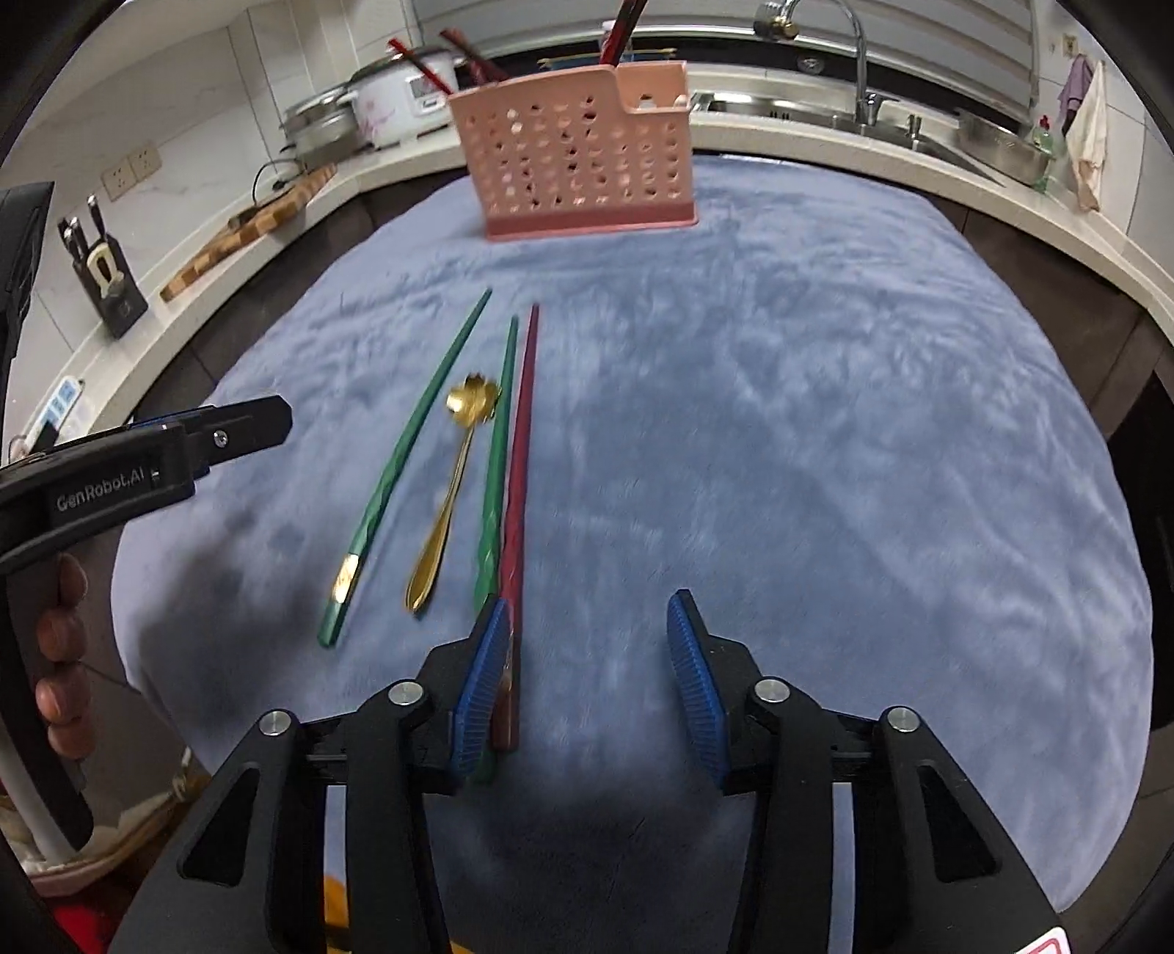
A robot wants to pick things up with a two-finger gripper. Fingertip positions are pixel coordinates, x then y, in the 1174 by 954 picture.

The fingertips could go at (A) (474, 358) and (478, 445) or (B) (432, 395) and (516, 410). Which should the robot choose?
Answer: B

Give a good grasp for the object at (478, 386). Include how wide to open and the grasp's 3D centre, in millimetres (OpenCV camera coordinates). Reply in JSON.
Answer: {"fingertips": [[440, 399], [509, 403]], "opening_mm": 41, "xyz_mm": [-57, -45, 216]}

